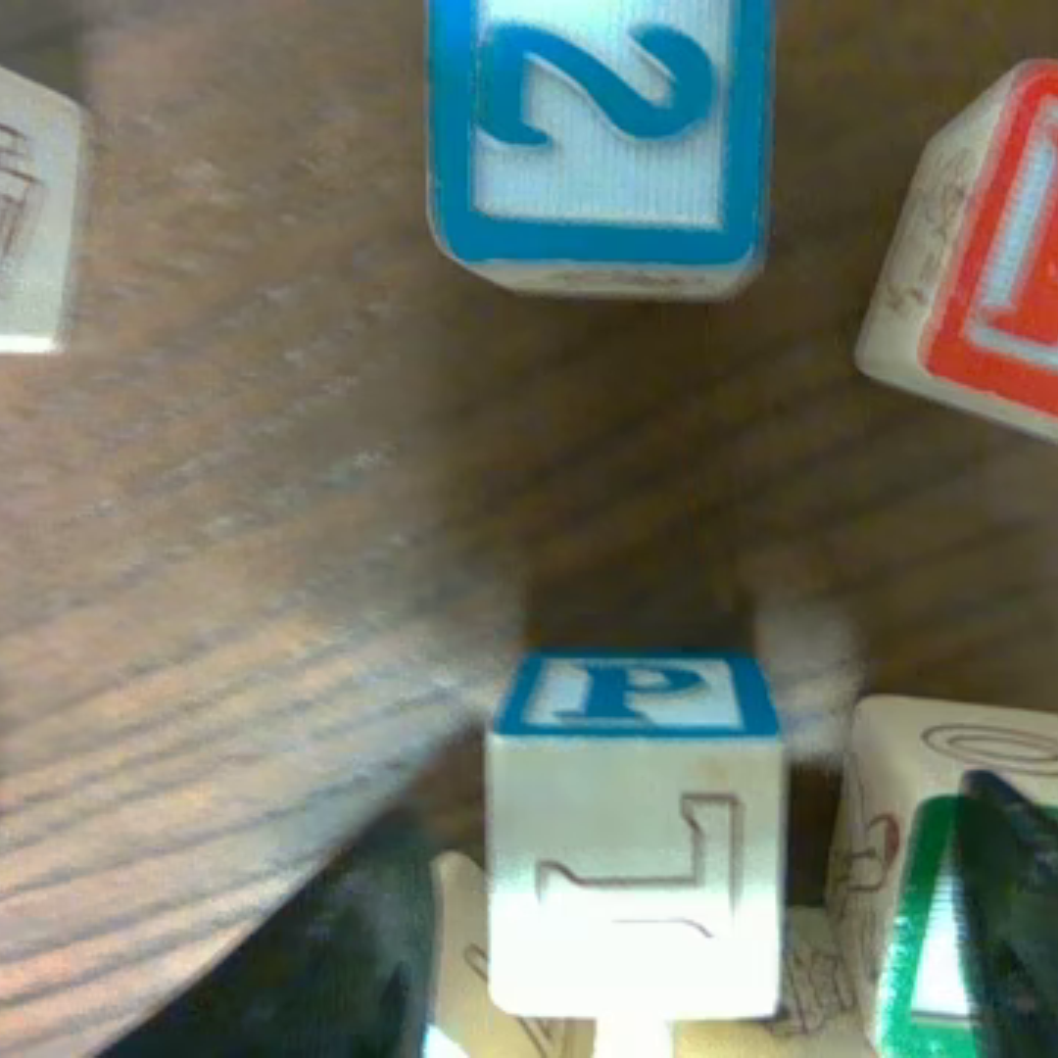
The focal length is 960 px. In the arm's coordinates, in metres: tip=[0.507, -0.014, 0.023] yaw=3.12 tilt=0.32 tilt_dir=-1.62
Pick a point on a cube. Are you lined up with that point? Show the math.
Cube: at (633, 739)
Spot straight below the gripper: (670, 874)
Offset right in the image ~ -0.004 m
Offset up in the image ~ 0.014 m
Image right, in the arm's axes = (cos(yaw), sin(yaw)) = (cos(3.12), sin(3.12)) = (-1.000, 0.022)
Image up, in the arm's axes = (-sin(yaw), cos(yaw)) = (-0.022, -1.000)
Move = offset right * image right + offset up * image up = -0.004 * (-1.000, 0.022) + 0.014 * (-0.022, -1.000) = (0.004, -0.014) m
Goal = tip + move = (0.507, -0.014) + (0.004, -0.014) = (0.511, -0.028) m
Distance to move = sqrt(0.004**2 + (-0.014)**2) = 0.015 m
Lined up (within 0.02 m)? 0.015 < 0.02, so yes
